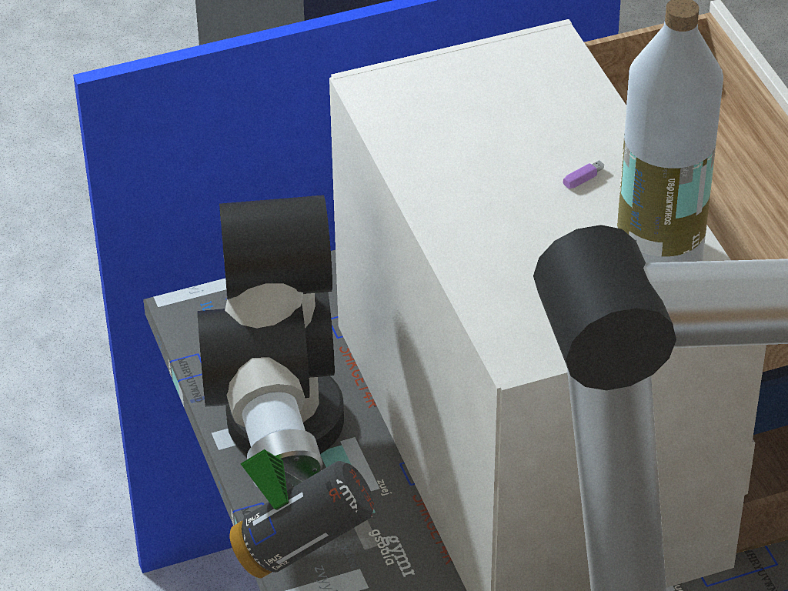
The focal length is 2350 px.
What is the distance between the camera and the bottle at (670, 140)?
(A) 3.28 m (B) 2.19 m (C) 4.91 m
B
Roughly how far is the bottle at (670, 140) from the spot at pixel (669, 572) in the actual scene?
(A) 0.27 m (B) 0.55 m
B
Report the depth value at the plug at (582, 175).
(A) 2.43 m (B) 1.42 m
A
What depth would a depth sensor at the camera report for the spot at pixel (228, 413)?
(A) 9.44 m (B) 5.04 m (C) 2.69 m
C
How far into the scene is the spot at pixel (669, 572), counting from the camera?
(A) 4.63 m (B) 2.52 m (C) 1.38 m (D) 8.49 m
B
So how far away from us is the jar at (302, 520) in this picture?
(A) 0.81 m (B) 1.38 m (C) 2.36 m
C
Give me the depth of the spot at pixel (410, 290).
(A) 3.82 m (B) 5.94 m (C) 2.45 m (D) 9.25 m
C
